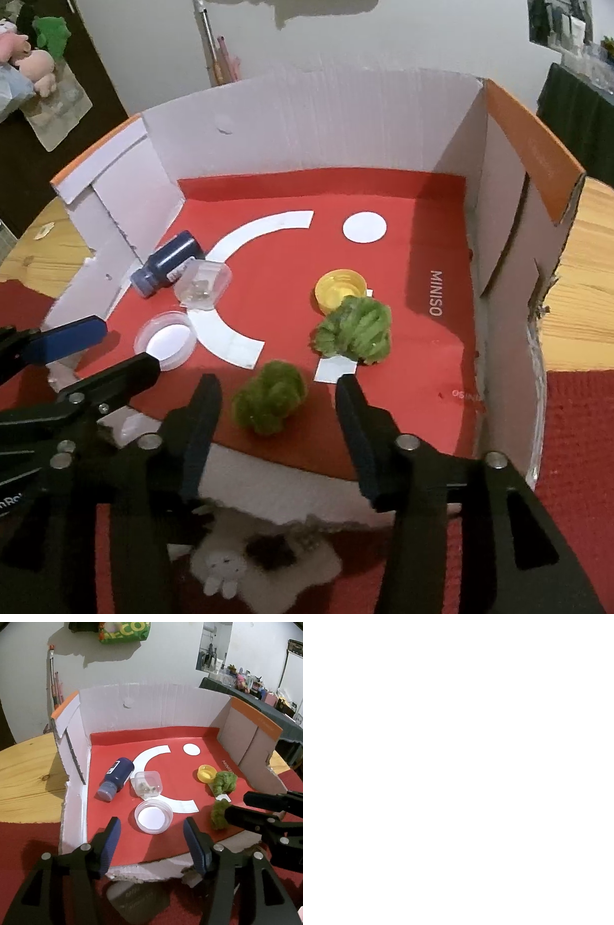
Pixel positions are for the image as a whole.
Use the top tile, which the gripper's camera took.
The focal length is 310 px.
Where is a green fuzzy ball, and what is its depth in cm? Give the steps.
Location: (271, 405)
Endpoints: (248, 381), (291, 415)
Size in the image = sqrt((291 - 248)^2 + (415 - 381)^2) = 55 px
Physical size: about 2.5 cm
Depth = focal length * physical size / size in the image = 310 * 2.5 / 55 = 14.1 cm
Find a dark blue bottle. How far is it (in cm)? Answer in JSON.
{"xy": [169, 265], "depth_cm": 21.5}
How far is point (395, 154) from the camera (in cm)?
19.2
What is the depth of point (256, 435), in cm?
14.3
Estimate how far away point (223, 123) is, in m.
0.216
